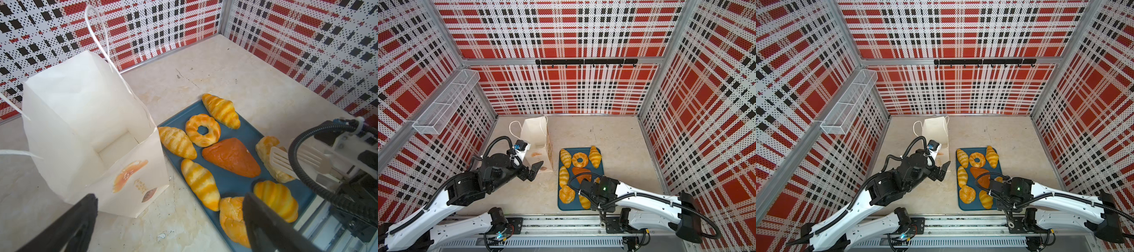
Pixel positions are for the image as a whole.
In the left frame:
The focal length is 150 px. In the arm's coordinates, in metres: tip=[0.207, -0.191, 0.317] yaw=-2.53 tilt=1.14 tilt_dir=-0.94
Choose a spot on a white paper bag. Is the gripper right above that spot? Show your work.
White paper bag: pixel (82, 114)
Going straight down, the gripper lands at: (174, 232)
Offset right in the image ≈ -0.200 m
Offset up in the image ≈ 0.198 m
Image right, in the arm's axes = (cos(yaw), sin(yaw)) = (cos(-2.53), sin(-2.53)) = (-0.819, -0.574)
Image up, in the arm's axes = (-sin(yaw), cos(yaw)) = (0.574, -0.819)
Move = offset right × image right + offset up × image up = -0.200 × (-0.819, -0.574) + 0.198 × (0.574, -0.819) = (0.277, -0.047) m
New position = tip + move = (0.207, -0.191) + (0.277, -0.047) = (0.484, -0.238) m
Length of the move = √(0.277² + (-0.047)²) = 0.281 m
Lined up (within 0.02 m)? 0.281 ≥ 0.02, so no
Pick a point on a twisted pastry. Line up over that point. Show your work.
Twisted pastry: pixel (264, 147)
Going straight down, the gripper lands at: (174, 232)
Offset right in the image ≈ 0.245 m
Offset up in the image ≈ 0.168 m
Image right, in the arm's axes = (cos(yaw), sin(yaw)) = (cos(-2.53), sin(-2.53)) = (-0.819, -0.574)
Image up, in the arm's axes = (-sin(yaw), cos(yaw)) = (0.574, -0.819)
Move = offset right × image right + offset up × image up = 0.245 × (-0.819, -0.574) + 0.168 × (0.574, -0.819) = (-0.104, -0.278) m
New position = tip + move = (0.207, -0.191) + (-0.104, -0.278) = (0.103, -0.469) m
Length of the move = √((-0.104)² + (-0.278)²) = 0.297 m
Lined up already (within 0.02 m)? 0.297 ≥ 0.02, so no
